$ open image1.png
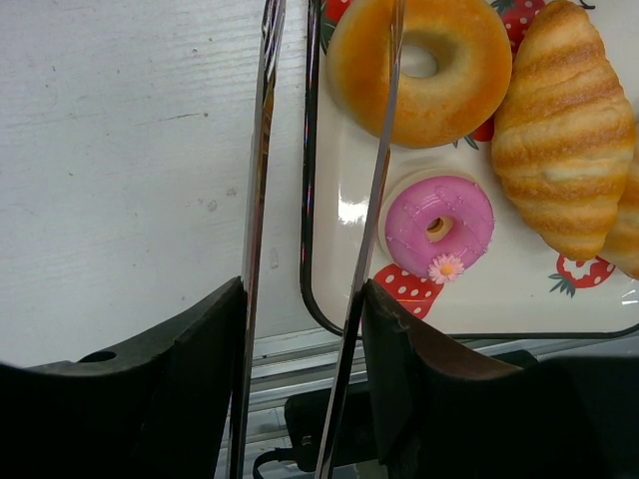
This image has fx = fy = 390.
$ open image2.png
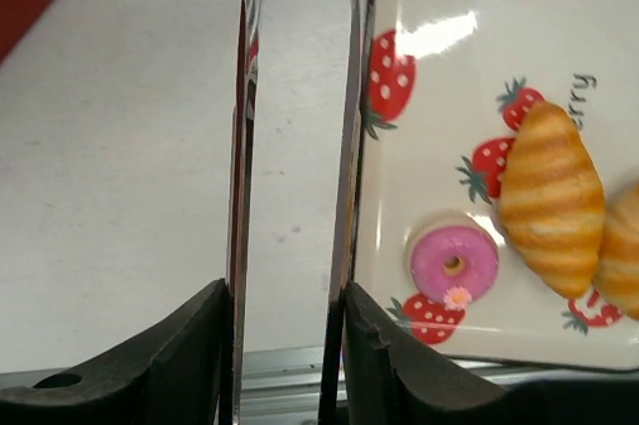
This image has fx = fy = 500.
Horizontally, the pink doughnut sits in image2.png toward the right.
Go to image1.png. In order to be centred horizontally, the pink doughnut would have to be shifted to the left.
